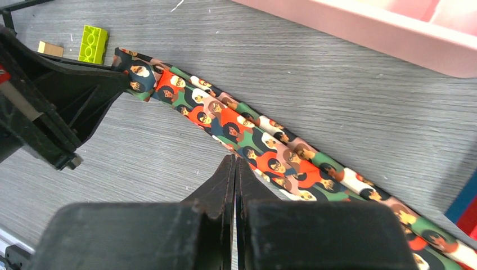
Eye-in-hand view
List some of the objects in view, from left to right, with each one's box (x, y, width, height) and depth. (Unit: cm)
- lime green toy brick: [78, 25, 29, 39], 30.3 cm
- pink plastic bin: [232, 0, 245, 78], 10.6 cm

